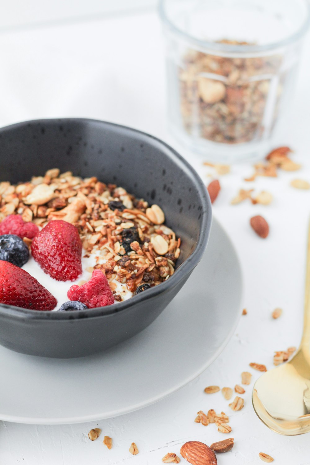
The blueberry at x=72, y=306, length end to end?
1.3 cm
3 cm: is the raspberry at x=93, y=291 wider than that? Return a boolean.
False
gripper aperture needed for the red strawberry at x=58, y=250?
2.5 cm
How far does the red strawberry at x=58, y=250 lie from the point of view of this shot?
39.1 cm
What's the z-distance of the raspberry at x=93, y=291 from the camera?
37.6 cm
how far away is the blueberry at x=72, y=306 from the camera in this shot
36.8 cm
